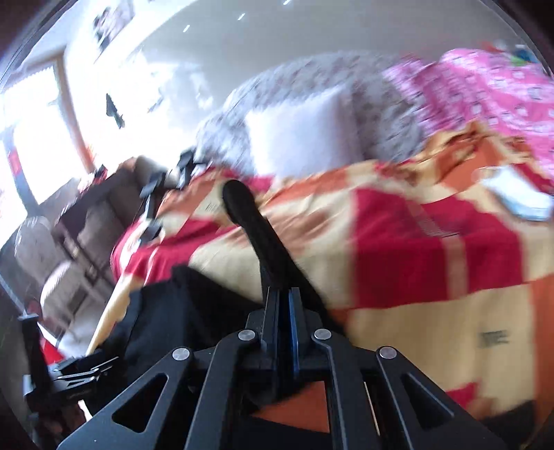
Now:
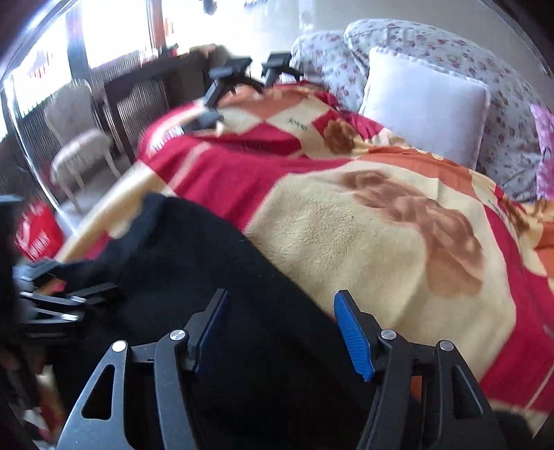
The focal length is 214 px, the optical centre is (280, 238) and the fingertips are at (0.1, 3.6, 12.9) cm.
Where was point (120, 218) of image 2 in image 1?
[122, 309]
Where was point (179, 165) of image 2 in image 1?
[146, 267]
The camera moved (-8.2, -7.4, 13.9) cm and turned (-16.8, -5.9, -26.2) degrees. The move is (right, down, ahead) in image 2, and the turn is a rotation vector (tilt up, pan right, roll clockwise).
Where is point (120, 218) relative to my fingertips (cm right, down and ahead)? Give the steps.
Same point in image 1: (122, 309)
Lens distortion: too large to triangulate
Depth by eye ≈ 21.8 cm
Right of the camera ≈ -20.7 cm
Down from the camera ≈ -2.5 cm
Offset = (right, down, depth) - fingertips = (-20.7, -2.5, 21.8) - (0.1, 3.6, 12.9) = (-20.8, -6.1, 8.9) cm
If I closed now, would that point be between the fingertips? no
